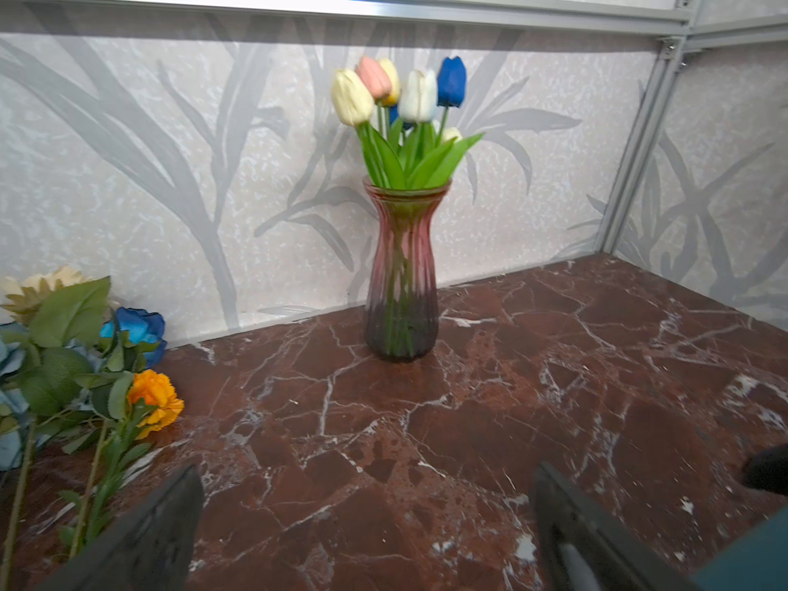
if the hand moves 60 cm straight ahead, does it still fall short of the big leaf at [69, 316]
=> No
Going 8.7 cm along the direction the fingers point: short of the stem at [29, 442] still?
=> Yes
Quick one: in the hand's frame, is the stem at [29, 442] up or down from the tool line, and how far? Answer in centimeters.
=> down 15.5
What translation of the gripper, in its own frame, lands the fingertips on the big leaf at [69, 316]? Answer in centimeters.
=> left 31.9 / down 9.4 / forward 25.4
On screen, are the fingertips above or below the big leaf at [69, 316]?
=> Below
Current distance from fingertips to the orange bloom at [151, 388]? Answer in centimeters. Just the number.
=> 34.3
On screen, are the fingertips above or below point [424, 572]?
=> Above
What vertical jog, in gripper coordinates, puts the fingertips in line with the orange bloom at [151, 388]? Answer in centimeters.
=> down 15.2
